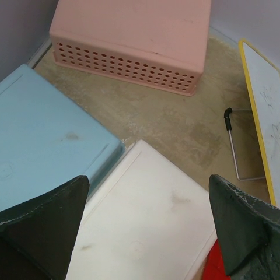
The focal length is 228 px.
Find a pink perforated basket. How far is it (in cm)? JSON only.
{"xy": [131, 40], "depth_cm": 38.8}
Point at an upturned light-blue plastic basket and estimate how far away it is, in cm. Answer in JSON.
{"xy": [23, 146], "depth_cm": 31.4}
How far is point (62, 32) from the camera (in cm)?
36.4
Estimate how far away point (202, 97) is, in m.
0.49
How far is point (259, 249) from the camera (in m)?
0.07
